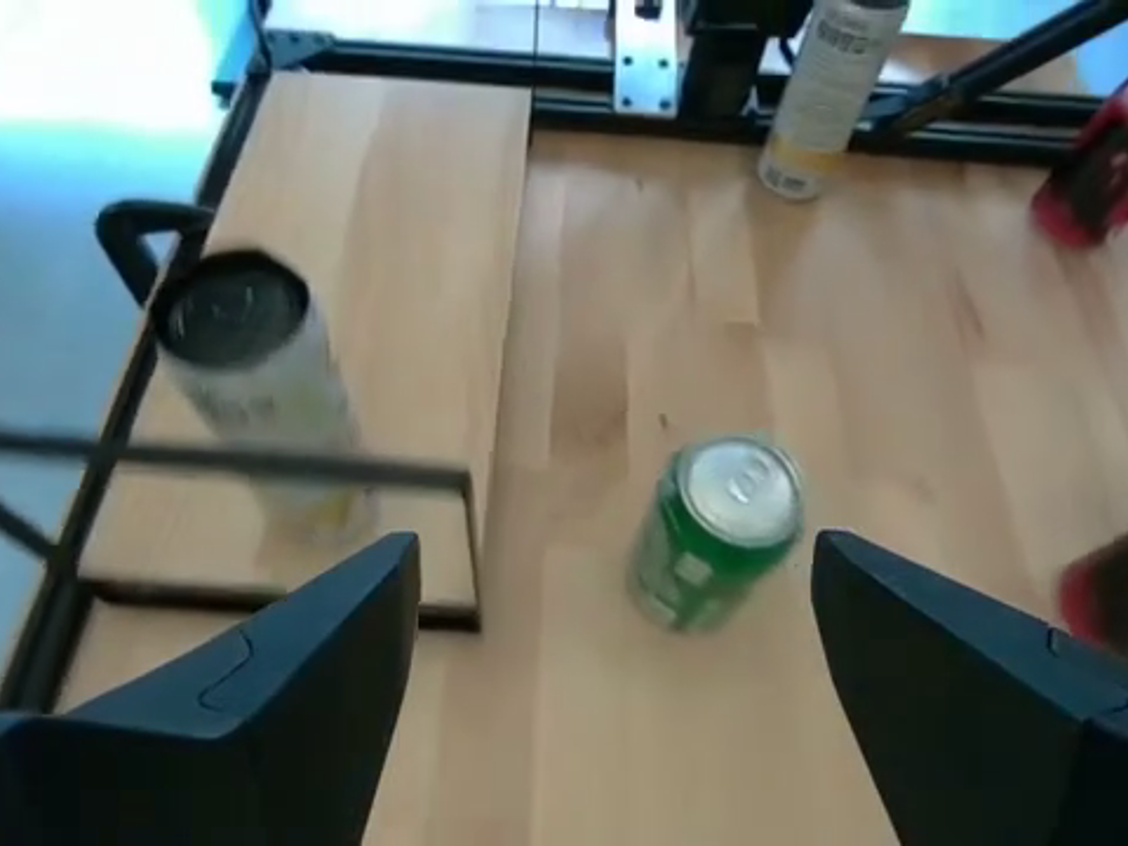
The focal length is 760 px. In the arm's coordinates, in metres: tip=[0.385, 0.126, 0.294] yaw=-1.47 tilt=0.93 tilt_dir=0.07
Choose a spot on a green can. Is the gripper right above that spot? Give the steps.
Green can: pixel (722, 527)
Going straight down, the gripper lands at: (539, 816)
Offset right in the image ~ 0.071 m
Offset up in the image ~ 0.092 m
Image right, in the arm's axes = (cos(yaw), sin(yaw)) = (cos(-1.47), sin(-1.47)) = (0.101, -0.995)
Image up, in the arm's axes = (-sin(yaw), cos(yaw)) = (0.995, 0.101)
Move = offset right * image right + offset up * image up = 0.071 * (0.101, -0.995) + 0.092 * (0.995, 0.101) = (0.099, -0.061) m
Target = tip + move = (0.385, 0.126) + (0.099, -0.061) = (0.484, 0.065) m
Distance to move = sqrt(0.099**2 + (-0.061)**2) = 0.116 m
Lined up (within 0.02 m)? 0.116 >= 0.02, so no
